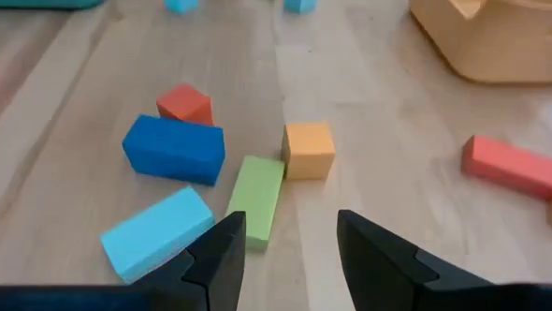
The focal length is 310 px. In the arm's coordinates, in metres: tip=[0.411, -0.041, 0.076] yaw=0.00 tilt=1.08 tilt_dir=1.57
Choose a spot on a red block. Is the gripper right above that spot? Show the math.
Red block: pixel (514, 168)
Going straight down, the gripper lands at: (280, 297)
Error right in the picture ~ 0.168 m
Error up in the picture ~ 0.085 m
Picture right, in the arm's axes = (cos(yaw), sin(yaw)) = (cos(0.00), sin(0.00)) = (1.000, 0.000)
Picture up, in the arm's axes = (-sin(yaw), cos(yaw)) = (0.000, 1.000)
Move = error right * picture right + error up * picture up = 0.168 * (1.000, 0.000) + 0.085 * (0.000, 1.000) = (0.168, 0.085) m
Target = tip + move = (0.411, -0.041) + (0.168, 0.085) = (0.579, 0.044) m
Length of the move = sqrt(0.168**2 + 0.085**2) = 0.188 m
Lined up (within 0.02 m)? 0.188 >= 0.02, so no
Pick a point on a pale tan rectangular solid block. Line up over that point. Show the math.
Pale tan rectangular solid block: pixel (308, 146)
Going straight down, the gripper lands at: (280, 297)
Error right in the picture ~ 0.020 m
Error up in the picture ~ 0.087 m
Picture right, in the arm's axes = (cos(yaw), sin(yaw)) = (cos(0.00), sin(0.00)) = (1.000, 0.000)
Picture up, in the arm's axes = (-sin(yaw), cos(yaw)) = (0.000, 1.000)
Move = error right * picture right + error up * picture up = 0.020 * (1.000, 0.000) + 0.087 * (0.000, 1.000) = (0.020, 0.087) m
Target = tip + move = (0.411, -0.041) + (0.020, 0.087) = (0.431, 0.046) m
Length of the move = sqrt(0.020**2 + 0.087**2) = 0.089 m
Lined up already (within 0.02 m)? 0.089 >= 0.02, so no
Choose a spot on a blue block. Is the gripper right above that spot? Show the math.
Blue block: pixel (174, 150)
Going straight down, the gripper lands at: (280, 297)
Error right in the picture ~ -0.067 m
Error up in the picture ~ 0.080 m
Picture right, in the arm's axes = (cos(yaw), sin(yaw)) = (cos(0.00), sin(0.00)) = (1.000, 0.000)
Picture up, in the arm's axes = (-sin(yaw), cos(yaw)) = (0.000, 1.000)
Move = error right * picture right + error up * picture up = -0.067 * (1.000, 0.000) + 0.080 * (0.000, 1.000) = (-0.067, 0.080) m
Target = tip + move = (0.411, -0.041) + (-0.067, 0.080) = (0.344, 0.039) m
Length of the move = sqrt((-0.067)**2 + 0.080**2) = 0.104 m
Lined up (within 0.02 m)? 0.104 >= 0.02, so no
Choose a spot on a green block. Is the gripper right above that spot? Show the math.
Green block: pixel (255, 193)
Going straight down, the gripper lands at: (280, 297)
Error right in the picture ~ -0.014 m
Error up in the picture ~ 0.059 m
Picture right, in the arm's axes = (cos(yaw), sin(yaw)) = (cos(0.00), sin(0.00)) = (1.000, 0.000)
Picture up, in the arm's axes = (-sin(yaw), cos(yaw)) = (0.000, 1.000)
Move = error right * picture right + error up * picture up = -0.014 * (1.000, 0.000) + 0.059 * (0.000, 1.000) = (-0.014, 0.059) m
Target = tip + move = (0.411, -0.041) + (-0.014, 0.059) = (0.397, 0.018) m
Length of the move = sqrt((-0.014)**2 + 0.059**2) = 0.061 m
Lined up (within 0.02 m)? 0.061 >= 0.02, so no
